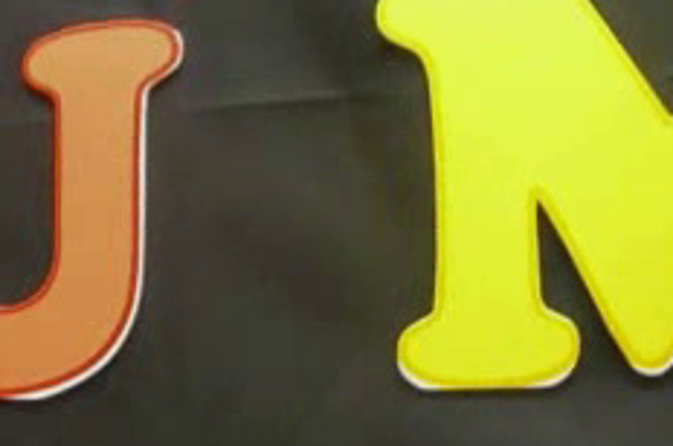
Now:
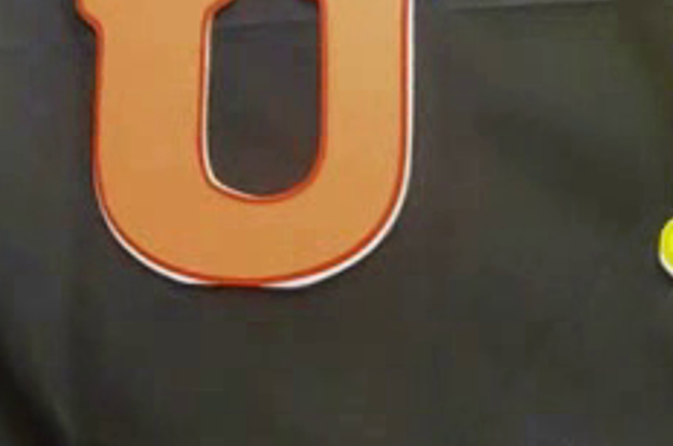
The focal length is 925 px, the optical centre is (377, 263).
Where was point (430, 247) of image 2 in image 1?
[167, 357]
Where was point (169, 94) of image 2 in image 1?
out of view
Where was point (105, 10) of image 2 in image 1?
out of view
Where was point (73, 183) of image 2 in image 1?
out of view
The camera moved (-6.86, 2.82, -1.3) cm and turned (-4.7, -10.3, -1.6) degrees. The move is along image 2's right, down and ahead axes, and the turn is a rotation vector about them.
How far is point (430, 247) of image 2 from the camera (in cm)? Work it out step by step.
In image 1: (167, 357)
Lens distortion: too large to triangulate
Depth ≈ 60.6 cm
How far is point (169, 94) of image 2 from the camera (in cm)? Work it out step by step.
In image 1: out of view, so can't triangulate
Depth ≈ 67.1 cm
